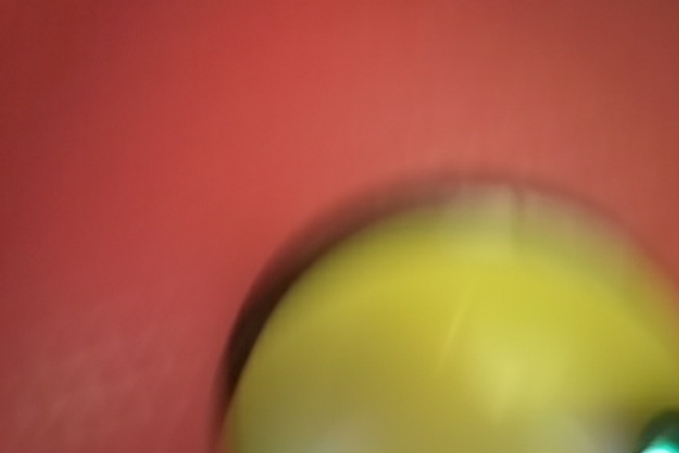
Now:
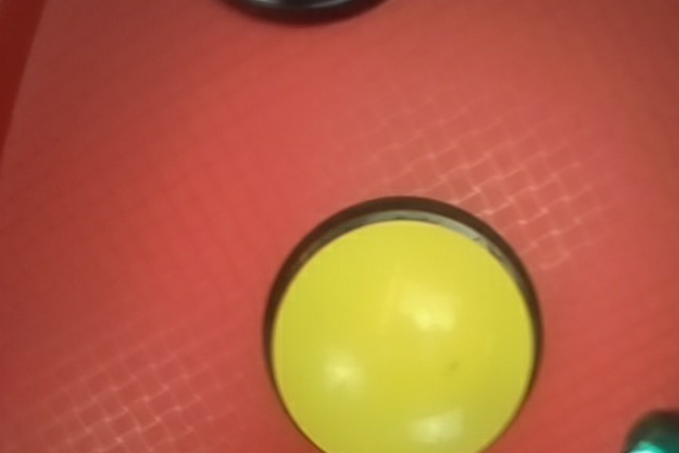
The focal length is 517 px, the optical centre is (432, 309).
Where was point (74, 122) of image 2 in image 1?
[22, 38]
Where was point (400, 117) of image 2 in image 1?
[507, 109]
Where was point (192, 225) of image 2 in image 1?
[164, 217]
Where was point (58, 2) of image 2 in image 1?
out of view
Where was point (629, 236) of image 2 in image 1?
out of view
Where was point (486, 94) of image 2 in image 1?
[637, 98]
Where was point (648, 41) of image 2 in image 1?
out of view
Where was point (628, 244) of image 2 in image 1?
out of view
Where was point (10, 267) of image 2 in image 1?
out of view
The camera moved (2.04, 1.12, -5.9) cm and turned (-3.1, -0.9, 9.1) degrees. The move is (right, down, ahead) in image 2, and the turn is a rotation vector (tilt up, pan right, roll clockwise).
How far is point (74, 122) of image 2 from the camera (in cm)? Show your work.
Same point in image 1: (22, 38)
Lens distortion: too large to triangulate
Estimated depth ≈ 15.9 cm
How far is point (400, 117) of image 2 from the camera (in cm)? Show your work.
Same point in image 1: (507, 109)
Lens distortion: small
Corrected for the turn = (507, 109) rotated by (3.1, 0.9, -9.1) degrees = (481, 65)
Shift in x = 481 - 400 = 81 px
Pixels from centre = 481 - 432 = 49 px
Depth = (focal length * move right - pixels from centre * move ahead) / shift = (517 * 2.04 - 49 * (-5.9)) / 81 = (1054.68 - (-289.1)) / 81 = 1343.78 / 81 = 16.6 cm
